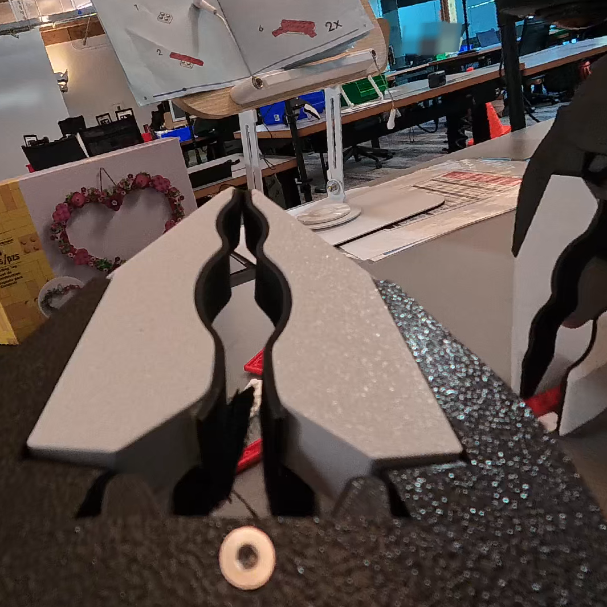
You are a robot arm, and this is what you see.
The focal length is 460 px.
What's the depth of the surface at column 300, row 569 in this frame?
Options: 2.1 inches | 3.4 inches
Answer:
2.1 inches
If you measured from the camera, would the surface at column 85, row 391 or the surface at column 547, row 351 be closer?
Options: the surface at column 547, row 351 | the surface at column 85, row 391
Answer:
the surface at column 85, row 391
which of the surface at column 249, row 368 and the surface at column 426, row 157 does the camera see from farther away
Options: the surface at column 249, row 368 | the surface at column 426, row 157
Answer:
the surface at column 426, row 157
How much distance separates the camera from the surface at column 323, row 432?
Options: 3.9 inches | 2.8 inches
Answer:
2.8 inches
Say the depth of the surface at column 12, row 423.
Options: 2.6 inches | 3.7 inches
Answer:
2.6 inches
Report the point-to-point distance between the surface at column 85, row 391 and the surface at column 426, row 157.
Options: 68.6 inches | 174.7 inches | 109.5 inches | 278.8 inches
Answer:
174.7 inches
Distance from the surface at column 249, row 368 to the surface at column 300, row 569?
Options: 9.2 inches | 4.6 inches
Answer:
9.2 inches
